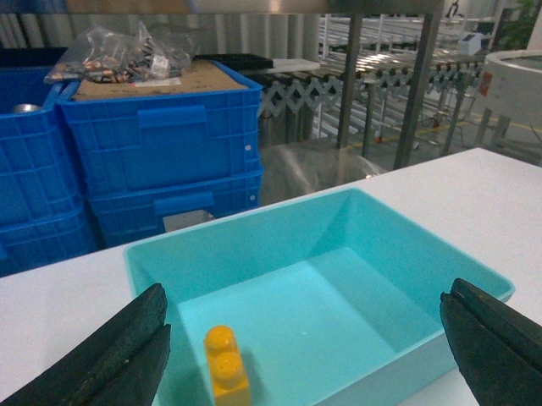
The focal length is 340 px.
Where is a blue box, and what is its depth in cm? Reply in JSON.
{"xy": [153, 141], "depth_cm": 56.0}
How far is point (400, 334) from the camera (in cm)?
38.7
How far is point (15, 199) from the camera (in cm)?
48.2
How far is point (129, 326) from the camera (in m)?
0.079
